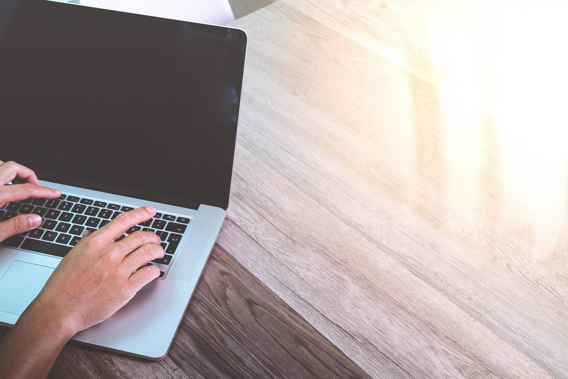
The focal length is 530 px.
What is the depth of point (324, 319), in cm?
70.4
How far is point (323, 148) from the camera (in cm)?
91.0
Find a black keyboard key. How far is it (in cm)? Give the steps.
Position in the image: (46, 247)
Opposite edges: (22, 243), (68, 251)
Apparent span = √((68 - 22)² + (251 - 243)²) = 47 px
True span ≈ 6.5 cm
Distance = focal length × true span / apparent span = 530 × 6.5 / 47 = 73.3 cm
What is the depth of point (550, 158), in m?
0.908
